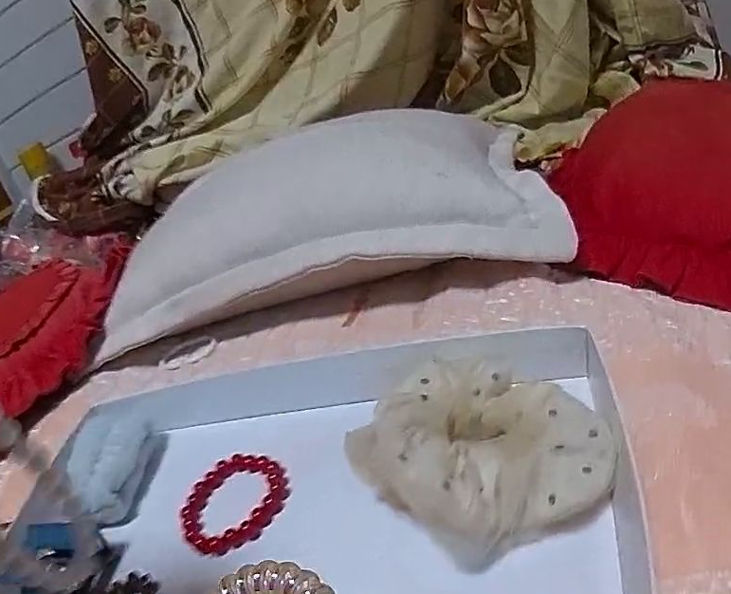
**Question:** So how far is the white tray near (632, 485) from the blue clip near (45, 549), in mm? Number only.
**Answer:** 308

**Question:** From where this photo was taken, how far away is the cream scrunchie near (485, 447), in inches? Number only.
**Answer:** 9.2

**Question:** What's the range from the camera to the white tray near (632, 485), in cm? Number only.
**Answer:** 20.4

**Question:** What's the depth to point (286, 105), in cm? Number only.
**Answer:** 89.9

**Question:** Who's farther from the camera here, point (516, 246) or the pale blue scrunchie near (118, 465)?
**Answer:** point (516, 246)

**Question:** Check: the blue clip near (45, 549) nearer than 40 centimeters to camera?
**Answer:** yes

